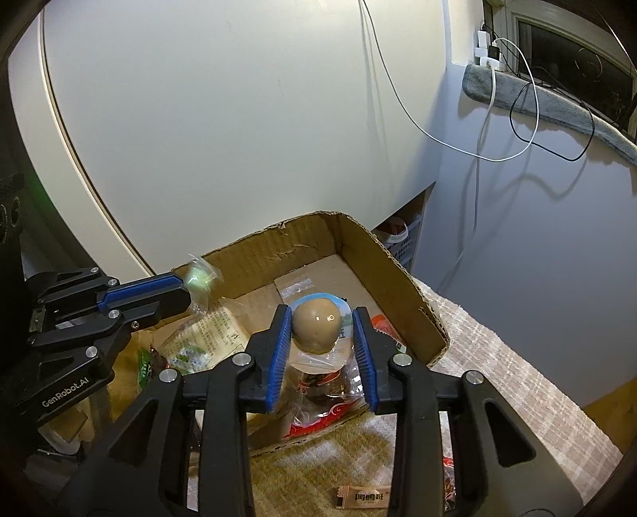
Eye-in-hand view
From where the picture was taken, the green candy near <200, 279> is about 5 inches away.
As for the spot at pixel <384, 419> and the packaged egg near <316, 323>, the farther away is the spot at pixel <384, 419>.
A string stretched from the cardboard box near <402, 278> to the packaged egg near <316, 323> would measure 4 inches.
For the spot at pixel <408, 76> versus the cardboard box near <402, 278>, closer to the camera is the cardboard box near <402, 278>.
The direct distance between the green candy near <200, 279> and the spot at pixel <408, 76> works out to 17 inches.
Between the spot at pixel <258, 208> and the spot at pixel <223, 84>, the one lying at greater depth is the spot at pixel <258, 208>.
